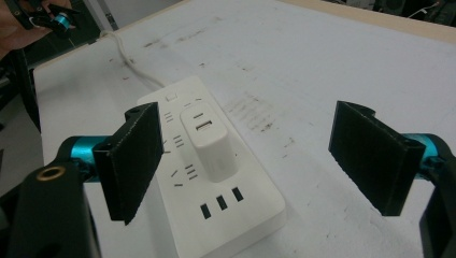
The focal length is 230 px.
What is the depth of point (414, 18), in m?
1.281
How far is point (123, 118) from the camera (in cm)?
33.0
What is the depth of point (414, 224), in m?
0.173
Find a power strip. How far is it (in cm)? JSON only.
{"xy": [224, 201], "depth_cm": 18.2}
